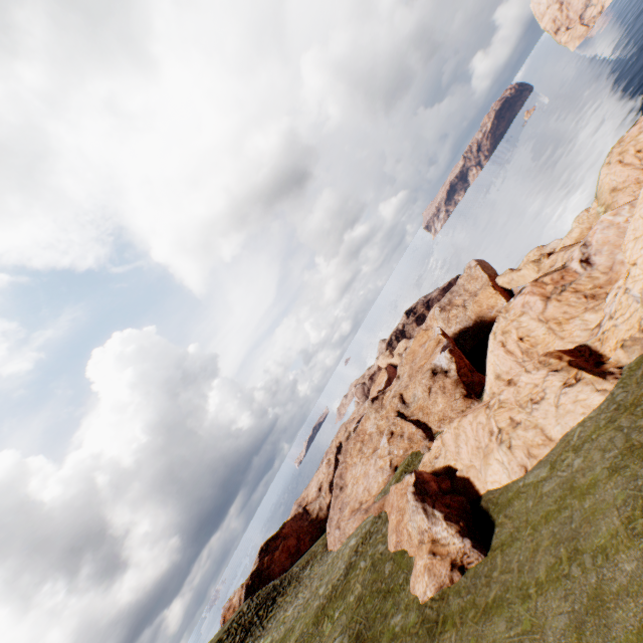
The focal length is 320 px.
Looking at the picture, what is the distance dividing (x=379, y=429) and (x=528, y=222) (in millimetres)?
62451

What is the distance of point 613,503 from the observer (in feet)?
35.2

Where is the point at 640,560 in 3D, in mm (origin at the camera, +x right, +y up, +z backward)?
(8395, -6280, -8461)

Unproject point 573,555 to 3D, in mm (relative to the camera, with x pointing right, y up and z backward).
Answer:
(8568, -7952, -10945)

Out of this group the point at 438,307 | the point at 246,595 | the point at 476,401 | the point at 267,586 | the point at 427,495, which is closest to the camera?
the point at 427,495

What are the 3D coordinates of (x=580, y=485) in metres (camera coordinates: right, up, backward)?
(10.46, -6.64, -13.00)

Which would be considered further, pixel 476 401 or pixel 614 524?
pixel 476 401

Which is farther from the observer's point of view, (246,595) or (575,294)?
(246,595)

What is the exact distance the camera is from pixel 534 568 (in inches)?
486

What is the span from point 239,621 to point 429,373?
41.2 m

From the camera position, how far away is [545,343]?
79.5 ft

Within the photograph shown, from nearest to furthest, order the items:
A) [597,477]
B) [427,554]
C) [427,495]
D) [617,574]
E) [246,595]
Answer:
[617,574] < [597,477] < [427,554] < [427,495] < [246,595]

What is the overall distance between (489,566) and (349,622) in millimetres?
12055

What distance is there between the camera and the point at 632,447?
11.8 m

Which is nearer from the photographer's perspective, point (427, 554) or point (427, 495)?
point (427, 554)

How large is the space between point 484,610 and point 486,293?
56363 mm

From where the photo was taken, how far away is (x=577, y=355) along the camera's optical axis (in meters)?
19.2

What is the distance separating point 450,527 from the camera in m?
18.3

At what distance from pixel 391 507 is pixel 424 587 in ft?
43.9

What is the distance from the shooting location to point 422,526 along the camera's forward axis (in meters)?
20.9

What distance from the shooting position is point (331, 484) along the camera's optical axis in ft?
241

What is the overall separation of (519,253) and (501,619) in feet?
244

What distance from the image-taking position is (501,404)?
22109 mm
